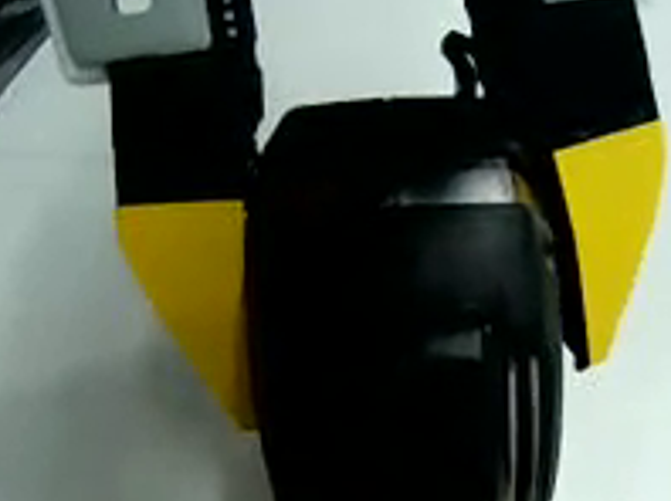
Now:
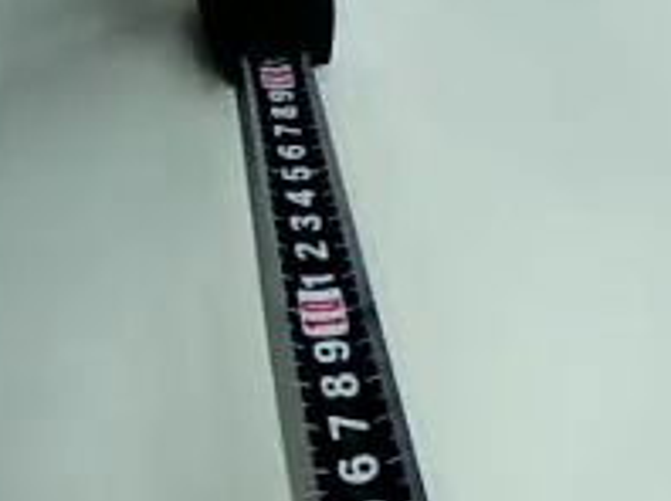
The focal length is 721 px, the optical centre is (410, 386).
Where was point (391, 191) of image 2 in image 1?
out of view
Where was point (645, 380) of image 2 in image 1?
out of view
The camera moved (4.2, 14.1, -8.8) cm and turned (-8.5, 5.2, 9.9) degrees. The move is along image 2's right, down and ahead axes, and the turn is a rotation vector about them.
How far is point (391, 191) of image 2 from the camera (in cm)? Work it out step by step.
Match in image 1: out of view, so can't triangulate
Estimated depth ≈ 19.7 cm
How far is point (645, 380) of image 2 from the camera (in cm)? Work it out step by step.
Match in image 1: out of view, so can't triangulate
Estimated depth ≈ 16.3 cm
